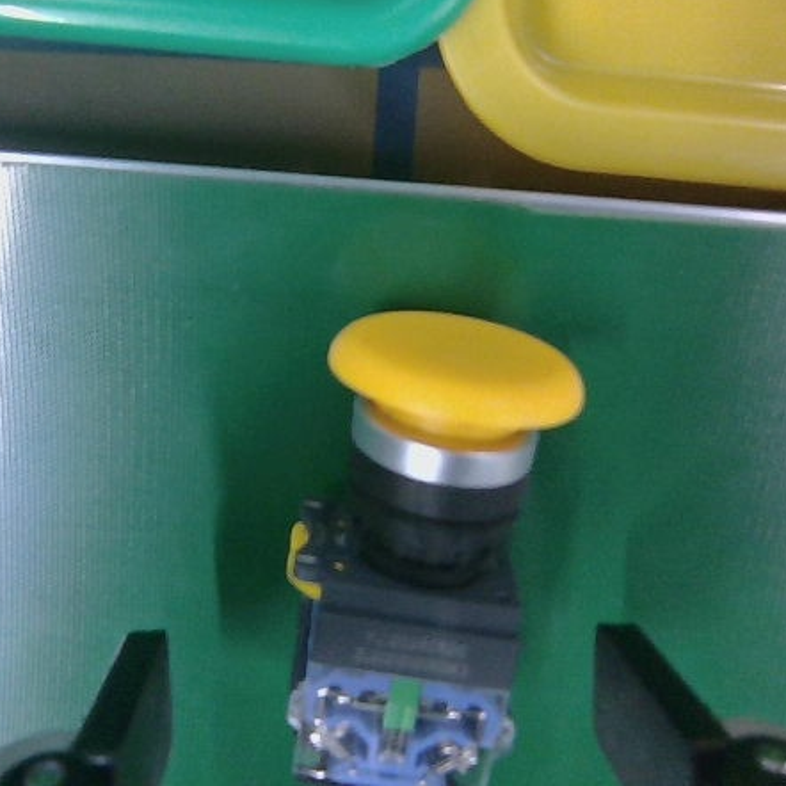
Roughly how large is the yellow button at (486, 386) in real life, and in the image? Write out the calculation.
Physical size ≈ 4.2 cm
Edges: (329, 358), (581, 404)
Size in pixels = sqrt((581 - 329)^2 + (404 - 358)^2) = 256 px
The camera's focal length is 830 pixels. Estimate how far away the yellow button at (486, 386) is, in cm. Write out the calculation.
Depth = focal length * physical size / size in pixels = 830 * 4.2 / 256 = 13.6 cm
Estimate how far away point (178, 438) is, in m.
0.152
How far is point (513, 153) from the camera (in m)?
0.206
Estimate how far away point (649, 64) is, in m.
0.200
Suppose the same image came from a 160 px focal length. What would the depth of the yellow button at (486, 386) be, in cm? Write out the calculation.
Depth = focal length * physical size / size in pixels = 160 * 4.2 / 256 = 2.6 cm
